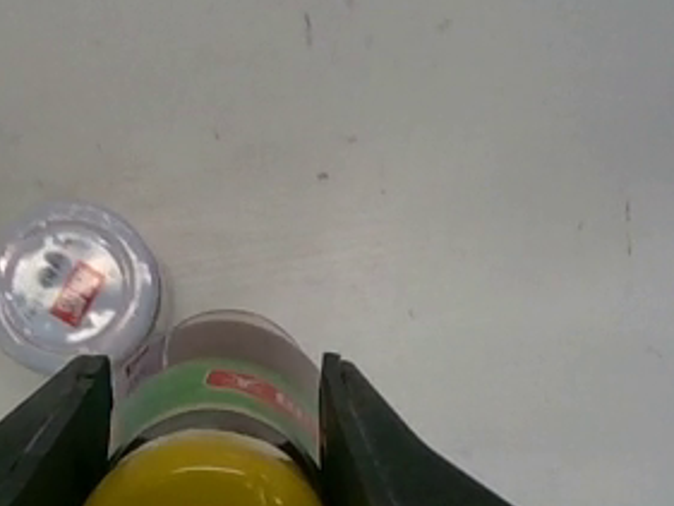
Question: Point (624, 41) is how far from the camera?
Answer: approximately 0.46 metres

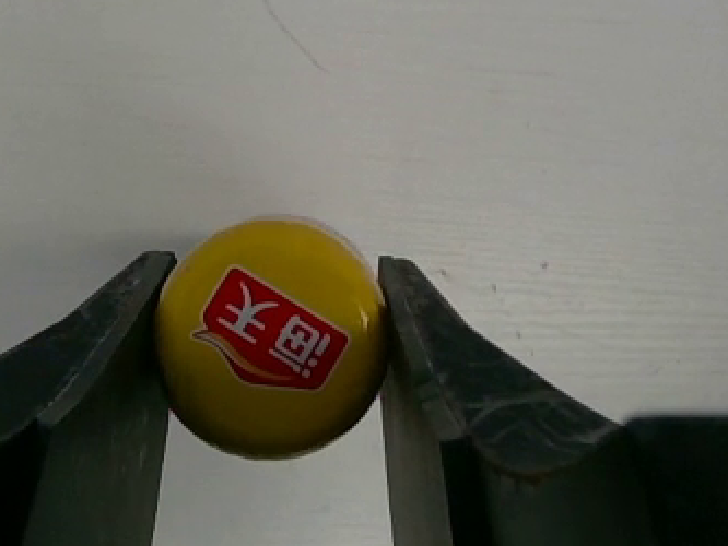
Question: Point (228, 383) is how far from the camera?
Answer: approximately 0.12 metres

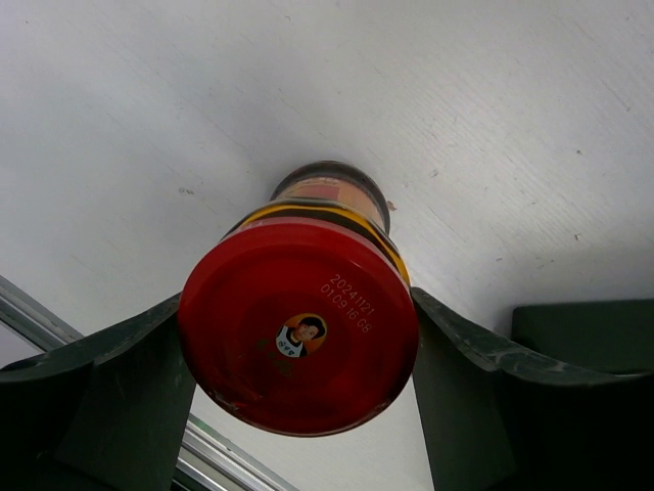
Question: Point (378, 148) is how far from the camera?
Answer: approximately 0.22 metres

